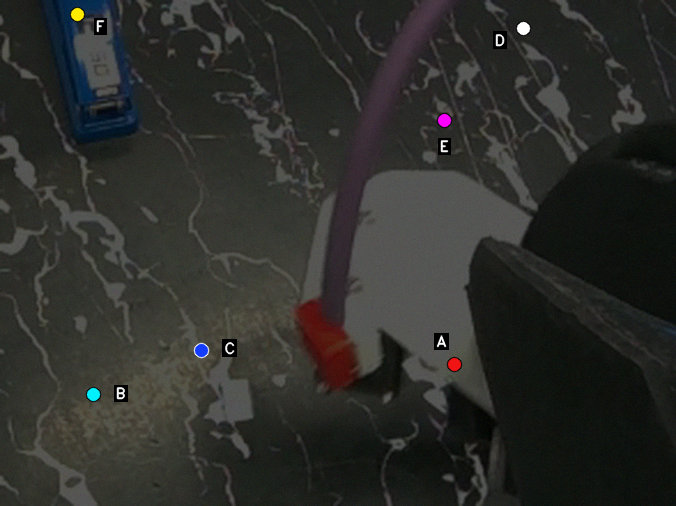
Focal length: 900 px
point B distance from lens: 383 mm
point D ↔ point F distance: 243 mm
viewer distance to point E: 467 mm
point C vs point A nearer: Point A
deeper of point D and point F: Point D
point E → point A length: 239 mm
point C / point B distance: 50 mm
